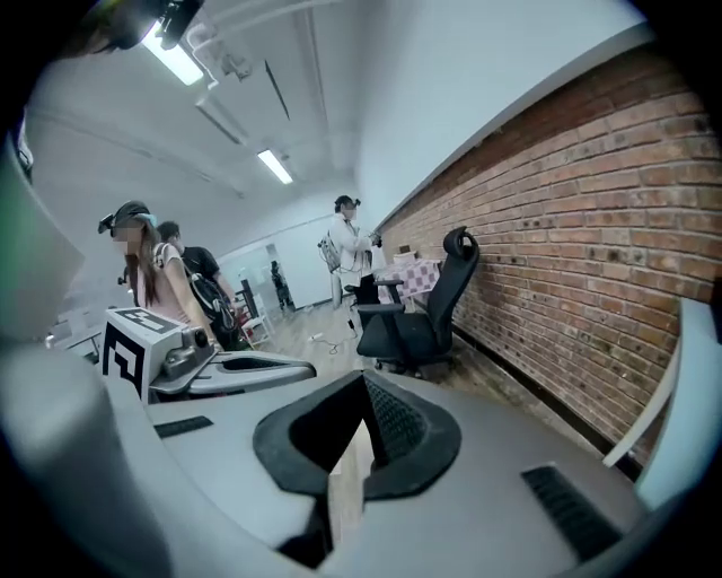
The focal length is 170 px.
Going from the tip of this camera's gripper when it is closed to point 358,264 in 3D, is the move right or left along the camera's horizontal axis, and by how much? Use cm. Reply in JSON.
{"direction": "left", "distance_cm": 6.5}

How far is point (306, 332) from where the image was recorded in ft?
8.817

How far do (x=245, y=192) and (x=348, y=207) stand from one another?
11.284ft

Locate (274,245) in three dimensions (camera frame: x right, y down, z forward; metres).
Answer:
(-2.207, -0.961, 3.821)

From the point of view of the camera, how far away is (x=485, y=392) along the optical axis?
0.850 metres

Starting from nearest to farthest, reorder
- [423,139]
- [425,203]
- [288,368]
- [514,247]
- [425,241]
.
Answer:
[288,368] → [514,247] → [423,139] → [425,203] → [425,241]

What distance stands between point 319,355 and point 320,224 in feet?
10.034

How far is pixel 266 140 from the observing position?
70.30 inches

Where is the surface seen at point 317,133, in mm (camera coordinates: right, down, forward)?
(-766, -2418, 2153)

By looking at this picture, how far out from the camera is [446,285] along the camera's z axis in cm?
98.0

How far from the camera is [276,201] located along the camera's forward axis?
361.8 cm

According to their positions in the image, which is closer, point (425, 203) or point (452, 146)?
point (452, 146)

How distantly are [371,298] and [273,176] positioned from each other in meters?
3.532

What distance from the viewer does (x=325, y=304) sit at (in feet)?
13.555

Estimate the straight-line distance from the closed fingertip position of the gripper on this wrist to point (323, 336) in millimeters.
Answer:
2440

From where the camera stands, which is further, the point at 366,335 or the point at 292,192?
the point at 292,192

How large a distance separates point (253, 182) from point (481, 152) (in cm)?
418.9

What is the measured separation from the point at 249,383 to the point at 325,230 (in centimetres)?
414.2

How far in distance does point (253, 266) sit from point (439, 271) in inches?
168.38

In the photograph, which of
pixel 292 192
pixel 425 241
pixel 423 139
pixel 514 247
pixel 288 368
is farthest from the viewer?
pixel 292 192

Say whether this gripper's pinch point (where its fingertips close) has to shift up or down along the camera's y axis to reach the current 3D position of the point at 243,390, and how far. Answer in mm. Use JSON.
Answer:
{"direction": "down", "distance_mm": 27}

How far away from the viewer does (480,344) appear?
1.199 metres

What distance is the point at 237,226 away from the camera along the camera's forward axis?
356.9 cm

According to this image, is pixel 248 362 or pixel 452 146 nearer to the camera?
pixel 248 362

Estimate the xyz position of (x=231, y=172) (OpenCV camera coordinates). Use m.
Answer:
(-2.546, -2.152, 2.408)

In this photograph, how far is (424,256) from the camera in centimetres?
188.1

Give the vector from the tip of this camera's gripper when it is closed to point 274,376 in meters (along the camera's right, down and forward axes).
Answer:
(-0.066, 0.020, 0.012)
